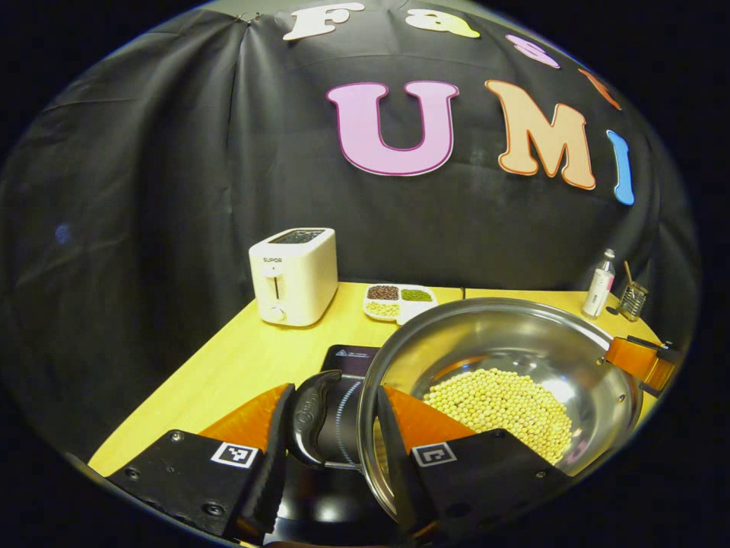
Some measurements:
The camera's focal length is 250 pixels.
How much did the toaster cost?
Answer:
I can't tell the toaster's price from the photo.
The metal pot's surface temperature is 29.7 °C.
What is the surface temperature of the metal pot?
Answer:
The metal pot's surface temperature is 29.7 °C.
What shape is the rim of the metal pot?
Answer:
The rim of the metal pot is round.
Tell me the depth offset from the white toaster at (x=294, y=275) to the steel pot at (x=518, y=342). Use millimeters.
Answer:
-165 millimetres
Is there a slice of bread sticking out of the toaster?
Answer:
No, there is no bread sticking out of the toaster.
